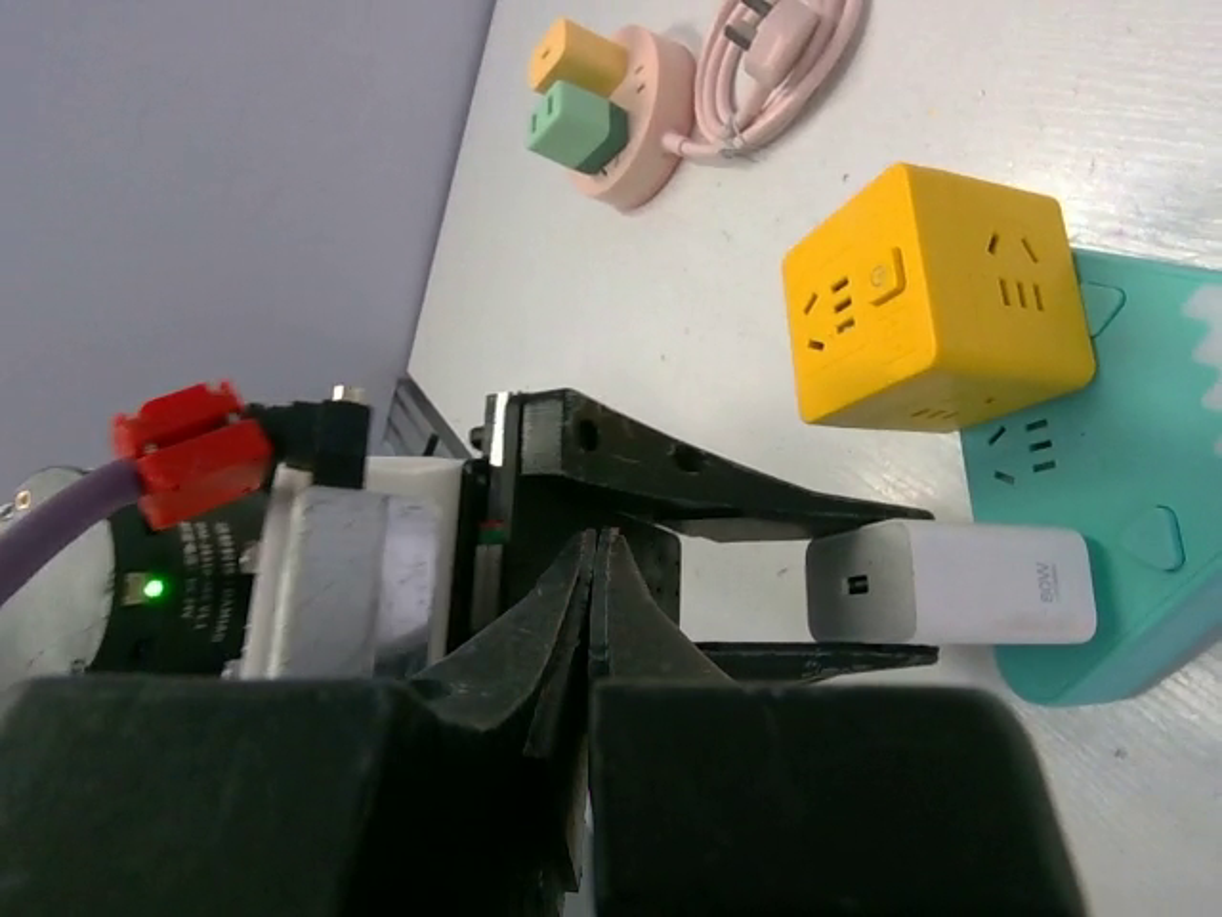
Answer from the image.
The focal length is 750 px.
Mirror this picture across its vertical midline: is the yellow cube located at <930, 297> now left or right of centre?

left

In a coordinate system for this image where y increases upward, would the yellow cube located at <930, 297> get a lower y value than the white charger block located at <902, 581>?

no

